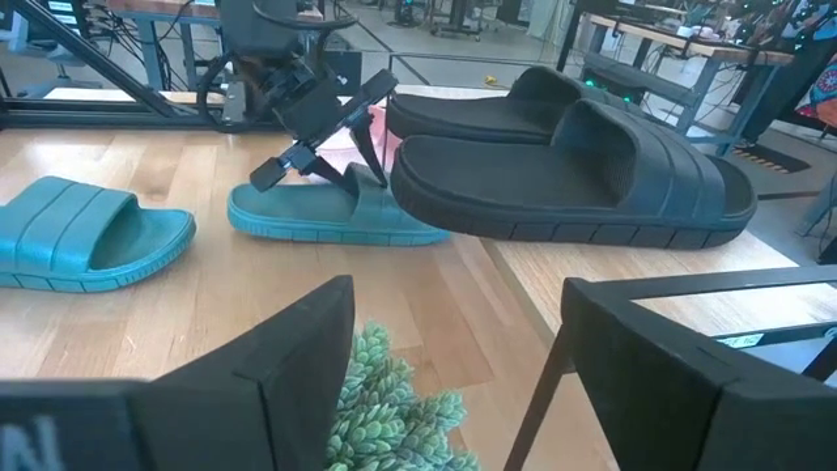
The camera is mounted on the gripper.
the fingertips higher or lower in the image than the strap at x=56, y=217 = lower
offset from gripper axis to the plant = 2 cm left, 7 cm down
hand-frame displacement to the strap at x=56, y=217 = 32 cm left, 6 cm down, 24 cm forward
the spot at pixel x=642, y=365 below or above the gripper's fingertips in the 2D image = below
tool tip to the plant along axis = 3 cm
